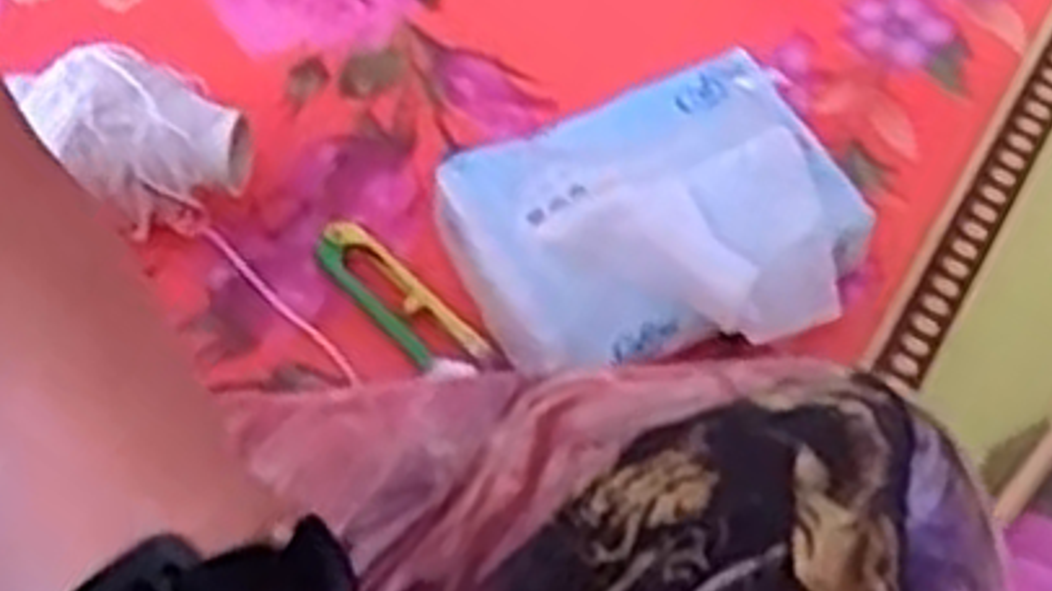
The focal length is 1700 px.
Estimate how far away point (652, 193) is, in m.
0.615
